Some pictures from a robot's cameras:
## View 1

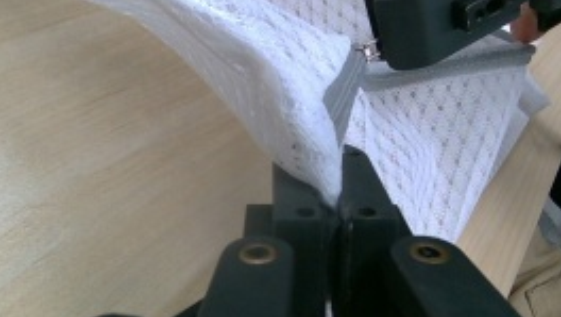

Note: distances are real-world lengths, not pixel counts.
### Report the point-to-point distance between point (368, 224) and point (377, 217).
0.002 m

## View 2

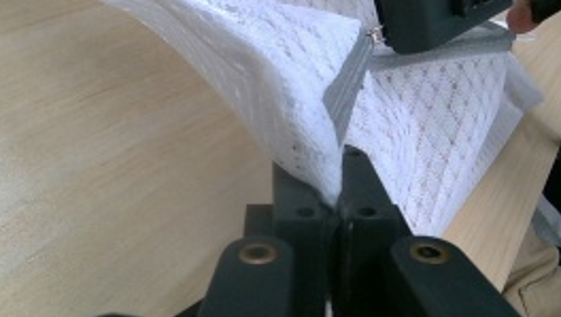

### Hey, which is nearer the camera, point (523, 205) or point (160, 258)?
Point (160, 258)

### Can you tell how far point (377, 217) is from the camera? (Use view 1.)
0.077 m

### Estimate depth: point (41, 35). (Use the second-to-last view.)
0.128 m

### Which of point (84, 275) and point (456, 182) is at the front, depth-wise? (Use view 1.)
Point (84, 275)

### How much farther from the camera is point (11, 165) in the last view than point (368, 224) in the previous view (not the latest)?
0.036 m

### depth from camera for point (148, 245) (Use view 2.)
0.129 m

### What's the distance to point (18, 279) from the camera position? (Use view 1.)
0.107 m

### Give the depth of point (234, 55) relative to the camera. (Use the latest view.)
0.096 m

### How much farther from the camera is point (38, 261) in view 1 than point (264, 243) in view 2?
0.036 m

